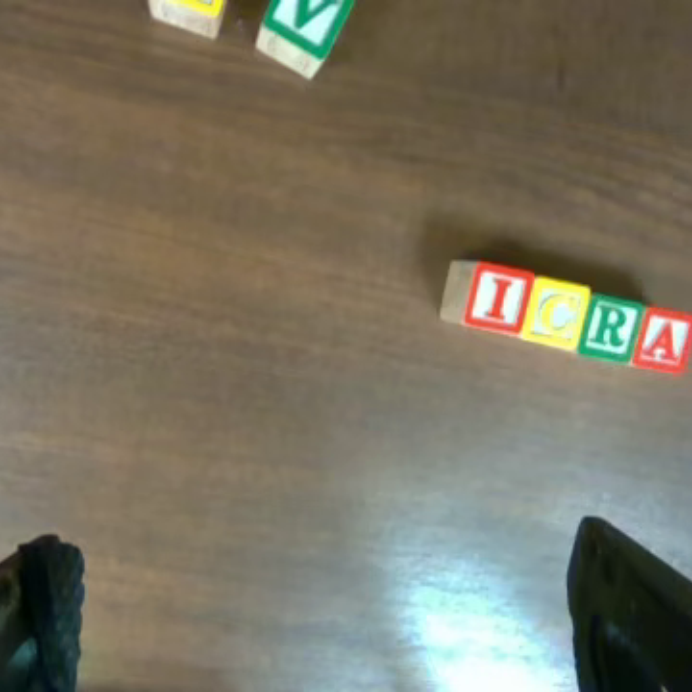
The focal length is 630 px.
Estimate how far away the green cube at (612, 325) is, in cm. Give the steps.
True size ~ 2.9 cm
Edges: (603, 359), (619, 299)
Size in pixels = sqrt((619 - 603)**2 + (359 - 299)**2) = 62 px
Depth = focal length * true size / size in pixels = 630 * 2.9 / 62 = 29.5 cm
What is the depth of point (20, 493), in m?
0.30
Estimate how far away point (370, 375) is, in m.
0.32
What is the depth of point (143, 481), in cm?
30.7
